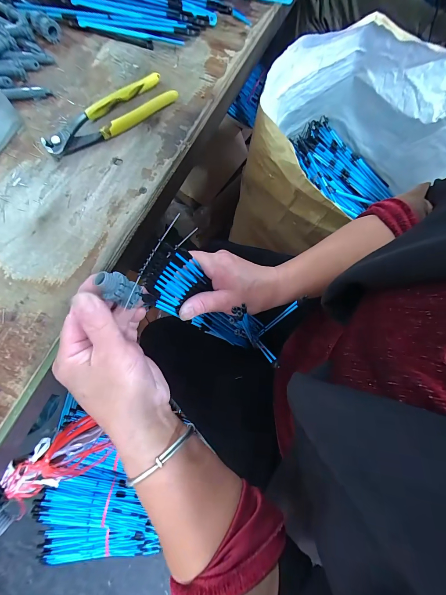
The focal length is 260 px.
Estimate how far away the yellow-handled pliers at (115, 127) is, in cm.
31.2
